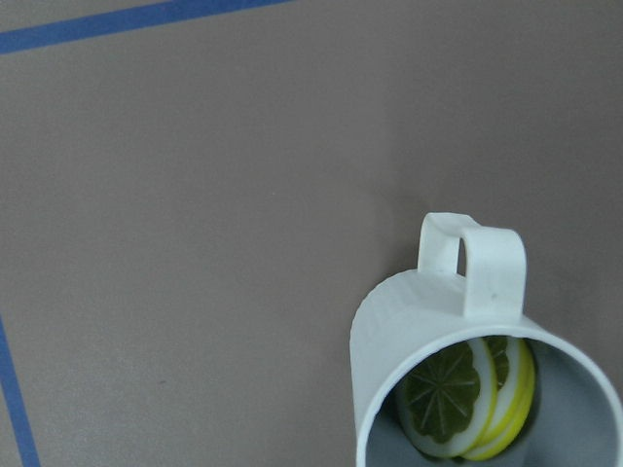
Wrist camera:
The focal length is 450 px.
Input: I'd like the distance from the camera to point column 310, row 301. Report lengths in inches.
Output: 9.1in
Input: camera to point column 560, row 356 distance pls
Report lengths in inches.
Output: 6.9in
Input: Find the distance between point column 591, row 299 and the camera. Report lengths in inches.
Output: 8.9in
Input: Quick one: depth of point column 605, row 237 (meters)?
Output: 0.221m
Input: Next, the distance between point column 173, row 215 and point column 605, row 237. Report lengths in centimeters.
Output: 21.3cm
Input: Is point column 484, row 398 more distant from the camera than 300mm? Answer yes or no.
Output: no
